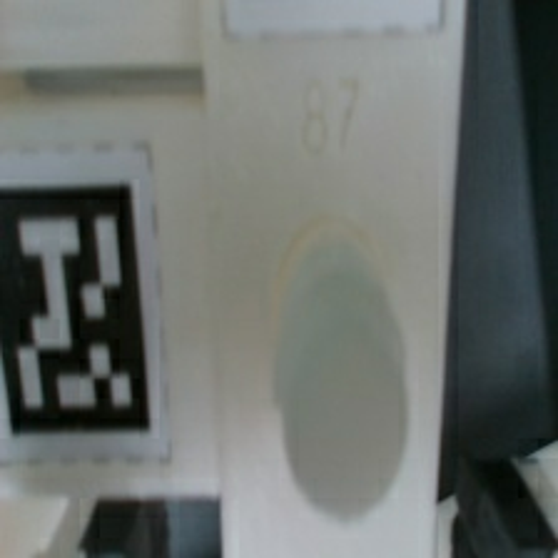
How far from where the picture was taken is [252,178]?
0.049 metres

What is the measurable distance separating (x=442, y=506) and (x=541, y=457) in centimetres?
4.3

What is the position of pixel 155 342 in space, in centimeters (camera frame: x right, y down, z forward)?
(-1.8, 0.5, 5.5)

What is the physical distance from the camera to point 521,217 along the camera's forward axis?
0.152 m

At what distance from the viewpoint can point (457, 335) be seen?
160 millimetres

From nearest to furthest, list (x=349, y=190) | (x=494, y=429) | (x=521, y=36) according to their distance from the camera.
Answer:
(x=349, y=190) < (x=521, y=36) < (x=494, y=429)

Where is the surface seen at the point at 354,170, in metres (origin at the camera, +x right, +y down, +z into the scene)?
(0.009, -0.007, 0.048)

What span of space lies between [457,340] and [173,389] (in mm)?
136

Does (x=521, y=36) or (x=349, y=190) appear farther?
(x=521, y=36)

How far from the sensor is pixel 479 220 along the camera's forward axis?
0.152 m

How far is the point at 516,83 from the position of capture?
5.64 inches

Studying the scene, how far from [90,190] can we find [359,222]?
0.034 meters

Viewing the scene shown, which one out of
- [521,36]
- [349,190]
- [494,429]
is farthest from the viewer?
[494,429]

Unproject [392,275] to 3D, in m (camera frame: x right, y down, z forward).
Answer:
(0.014, 0.000, 0.050)

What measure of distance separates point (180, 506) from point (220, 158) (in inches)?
5.81

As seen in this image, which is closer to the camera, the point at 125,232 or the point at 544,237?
the point at 125,232

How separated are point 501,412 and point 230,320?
154mm

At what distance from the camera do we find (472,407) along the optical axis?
166 mm

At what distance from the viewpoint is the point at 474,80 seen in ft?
0.469

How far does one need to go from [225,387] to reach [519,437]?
161 millimetres

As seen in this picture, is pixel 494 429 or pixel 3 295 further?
pixel 494 429

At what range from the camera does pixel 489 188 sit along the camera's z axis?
15.0cm

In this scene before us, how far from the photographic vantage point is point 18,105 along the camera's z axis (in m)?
0.050
